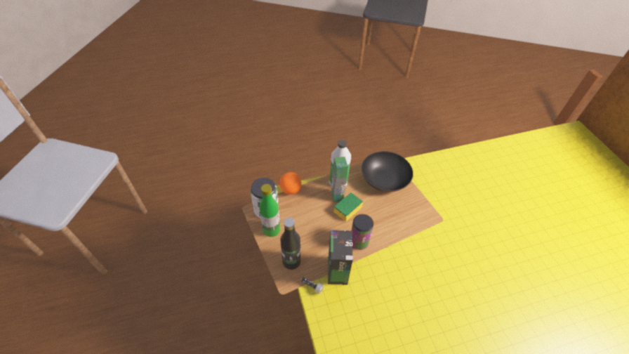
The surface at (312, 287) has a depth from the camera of 1.14m.
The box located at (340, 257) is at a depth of 1.04m.
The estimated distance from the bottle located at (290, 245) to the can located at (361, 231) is 0.23m.
